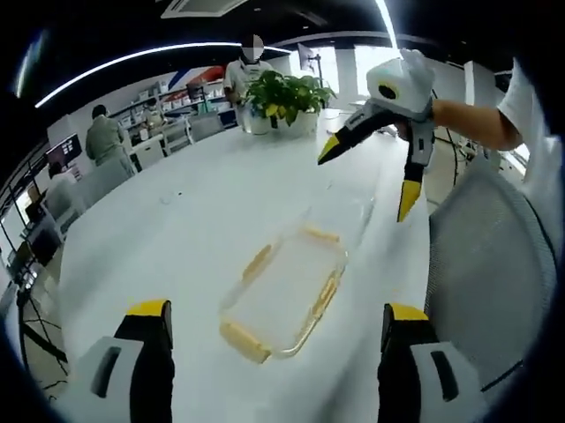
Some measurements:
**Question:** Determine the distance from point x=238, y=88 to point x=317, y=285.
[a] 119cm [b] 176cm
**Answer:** b

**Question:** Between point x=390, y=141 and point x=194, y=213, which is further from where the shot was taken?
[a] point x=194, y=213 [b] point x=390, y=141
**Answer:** b

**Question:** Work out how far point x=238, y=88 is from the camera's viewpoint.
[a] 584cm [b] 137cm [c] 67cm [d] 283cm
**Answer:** b

